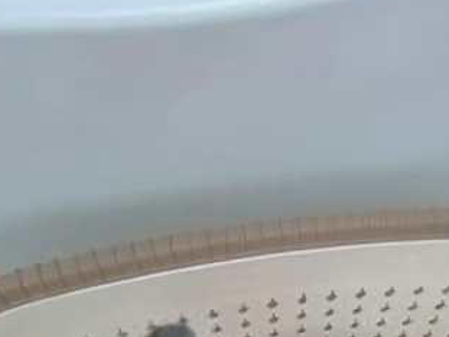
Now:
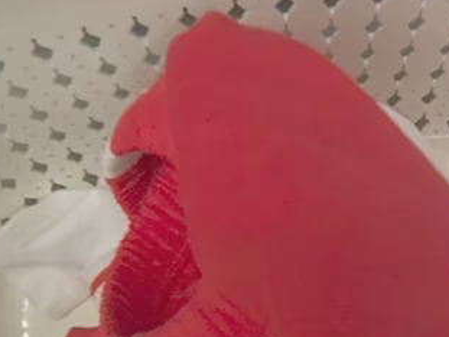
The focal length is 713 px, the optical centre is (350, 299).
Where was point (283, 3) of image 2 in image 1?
[271, 303]
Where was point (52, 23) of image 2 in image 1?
[129, 318]
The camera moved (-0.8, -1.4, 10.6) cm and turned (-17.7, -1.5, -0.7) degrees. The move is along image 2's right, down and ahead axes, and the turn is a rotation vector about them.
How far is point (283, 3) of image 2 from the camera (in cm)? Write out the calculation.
In image 1: (271, 303)
Lens distortion: small
With the camera's turn undone = (271, 303) rotated by (17.7, 1.5, 0.7) degrees = (288, 75)
Disparity in y = 75 - 3 = 72 px
Pixels from centre = 75 - 299 = -224 px
Depth = (focal length · move down - pixels from centre · move ahead) / disparity = (713 · (-1.4) - (-224) · 10.6) / 72 = (-998.2 - (-2374.4)) / 72 = 1376.2 / 72 = 19.1 cm
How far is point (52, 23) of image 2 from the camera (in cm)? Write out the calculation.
In image 1: (129, 318)
Lens distortion: small
With the camera's turn undone = (129, 318) rotated by (17.7, 1.5, 0.7) degrees = (142, 90)
Disparity in x = 142 - 52 = 90 px
Pixels from centre = 142 - 350 = -208 px
Depth = (focal length · move right - pixels from centre · move ahead) / disparity = (713 · (-0.8) - (-208) · 10.6) / 90 = (-570.4 - (-2204.8)) / 90 = 1634.4 / 90 = 18.2 cm
